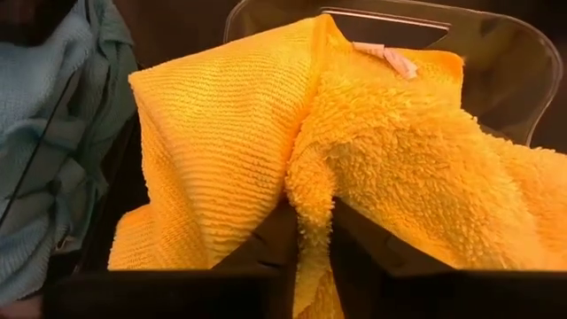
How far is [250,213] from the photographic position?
87mm

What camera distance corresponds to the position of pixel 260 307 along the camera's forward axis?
39 millimetres

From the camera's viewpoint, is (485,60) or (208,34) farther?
(208,34)

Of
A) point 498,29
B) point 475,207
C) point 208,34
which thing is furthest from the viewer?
point 208,34

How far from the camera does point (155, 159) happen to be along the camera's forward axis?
9.9 cm

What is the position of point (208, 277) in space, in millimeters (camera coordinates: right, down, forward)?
(-9, 14, 34)

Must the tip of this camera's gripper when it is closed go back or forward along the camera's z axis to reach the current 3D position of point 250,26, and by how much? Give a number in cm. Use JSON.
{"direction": "forward", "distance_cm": 4.6}

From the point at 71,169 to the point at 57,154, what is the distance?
0.023 metres

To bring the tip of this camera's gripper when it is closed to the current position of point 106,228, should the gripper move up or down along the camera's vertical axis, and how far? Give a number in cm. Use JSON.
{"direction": "down", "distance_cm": 3.4}

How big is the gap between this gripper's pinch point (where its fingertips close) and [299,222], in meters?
0.026

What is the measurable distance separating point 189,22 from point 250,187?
0.260m

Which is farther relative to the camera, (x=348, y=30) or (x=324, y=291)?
(x=348, y=30)

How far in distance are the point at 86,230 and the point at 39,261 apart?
1.41 inches

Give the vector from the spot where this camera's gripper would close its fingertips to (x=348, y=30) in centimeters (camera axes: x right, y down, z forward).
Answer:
(2.7, -9.5, 5.7)

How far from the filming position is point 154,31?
0.281 meters

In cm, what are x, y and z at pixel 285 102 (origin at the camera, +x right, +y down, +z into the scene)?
(0.1, -1.9, 9.3)

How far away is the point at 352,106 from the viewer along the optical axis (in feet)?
0.301

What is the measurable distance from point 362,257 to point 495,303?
3.6 centimetres

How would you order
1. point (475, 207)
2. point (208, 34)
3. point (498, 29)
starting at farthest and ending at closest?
point (208, 34), point (498, 29), point (475, 207)

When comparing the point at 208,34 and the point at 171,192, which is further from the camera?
the point at 208,34

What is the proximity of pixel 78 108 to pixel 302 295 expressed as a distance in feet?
0.520

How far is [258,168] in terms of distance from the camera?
8.8cm

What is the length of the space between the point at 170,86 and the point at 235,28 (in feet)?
0.228

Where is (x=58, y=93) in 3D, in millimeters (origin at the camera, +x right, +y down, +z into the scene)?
(-114, -34, 144)

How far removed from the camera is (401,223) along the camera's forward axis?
0.087 meters

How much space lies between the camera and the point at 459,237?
8.3 cm

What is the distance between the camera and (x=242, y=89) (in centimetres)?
9.5
